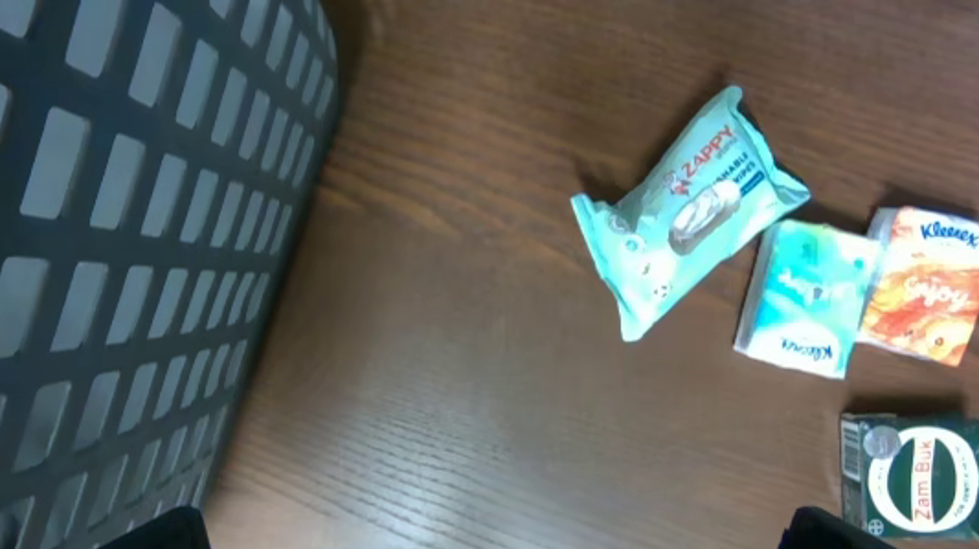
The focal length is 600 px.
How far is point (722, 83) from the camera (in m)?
0.330
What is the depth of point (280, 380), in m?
0.356
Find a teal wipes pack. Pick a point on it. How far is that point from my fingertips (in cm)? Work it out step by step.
Where the fingertips would meet: pixel (483, 542), depth ≈ 9.5 cm
Teal wipes pack: pixel (715, 193), depth ≈ 29.6 cm
Forward = object depth − fingertip depth = 29.6 − 9.5 = 20.1 cm
Right of the fingertips ≈ 11.3 cm
Down from the fingertips ≈ -10.2 cm
Distance = √(forward² + right² + down²) = √(20.1² + 11.3² + (-10.2)²) = 25.2 cm
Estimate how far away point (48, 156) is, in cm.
13.8
